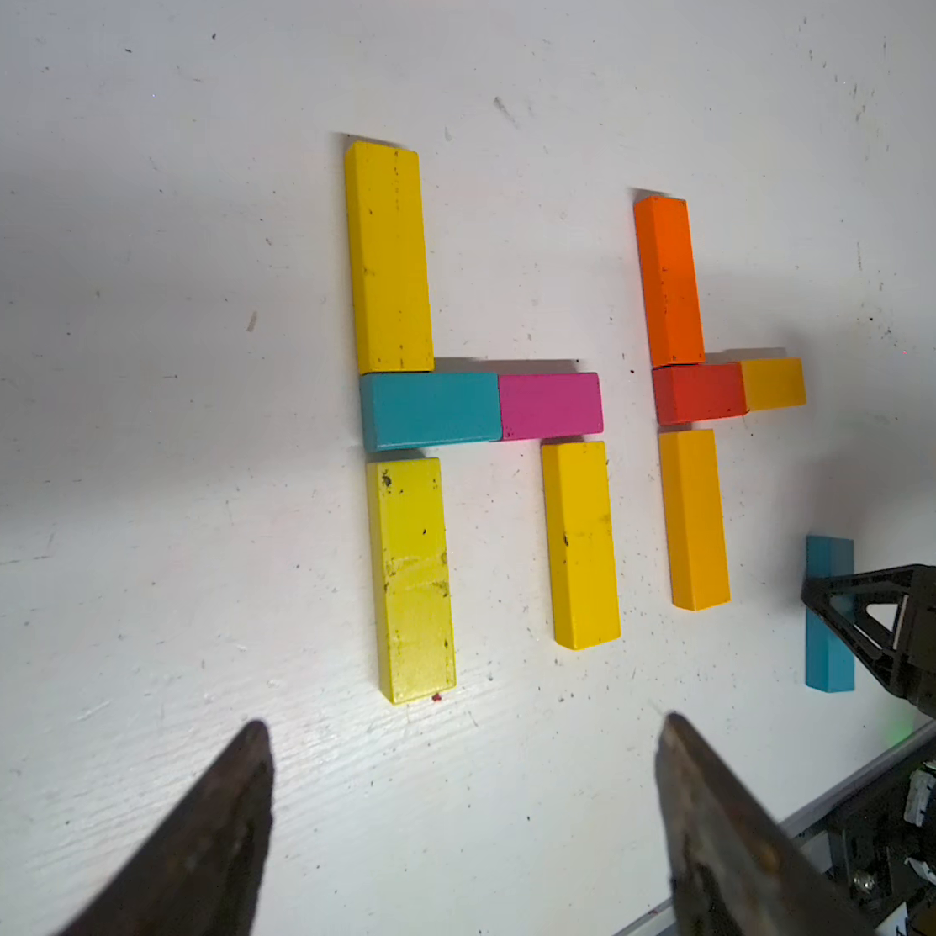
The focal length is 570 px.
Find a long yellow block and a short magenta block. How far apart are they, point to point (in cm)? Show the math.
Long yellow block: at (389, 257), depth ≈ 23.1 cm
Short magenta block: at (551, 403), depth ≈ 26.4 cm
Difference in the image plane ≈ 9.0 cm
Depth difference = 26.4 − 23.1 = 3.3 cm
Distance = √(difference in the image plane² + depth difference²) = √(9.0² + 3.3²) = 9.6 cm
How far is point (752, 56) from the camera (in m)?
0.385
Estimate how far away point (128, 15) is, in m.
0.206
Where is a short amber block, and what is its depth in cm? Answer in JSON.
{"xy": [774, 383], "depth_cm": 34.9}
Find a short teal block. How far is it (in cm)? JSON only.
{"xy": [430, 411], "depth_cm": 23.3}
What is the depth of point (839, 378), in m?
0.403
